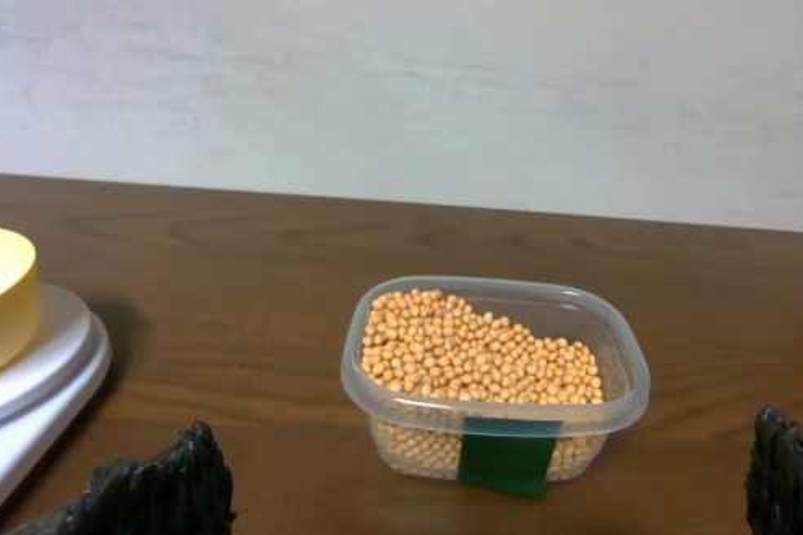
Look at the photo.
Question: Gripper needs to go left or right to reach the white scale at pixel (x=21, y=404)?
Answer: Left for the white scale at pixel (x=21, y=404).

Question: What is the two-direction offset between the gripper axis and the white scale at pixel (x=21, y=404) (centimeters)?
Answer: It's 23.5cm to the left and 9.4cm down in the gripper's frame.

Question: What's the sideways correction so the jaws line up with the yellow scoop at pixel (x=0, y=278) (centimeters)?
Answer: Roughly 26.1cm to the left.

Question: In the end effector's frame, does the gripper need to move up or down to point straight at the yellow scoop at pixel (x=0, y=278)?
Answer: It's down.

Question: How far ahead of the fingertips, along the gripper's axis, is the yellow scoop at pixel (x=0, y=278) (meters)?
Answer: Close to 0.187m.

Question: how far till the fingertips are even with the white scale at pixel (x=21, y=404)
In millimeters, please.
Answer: Roughly 145mm.

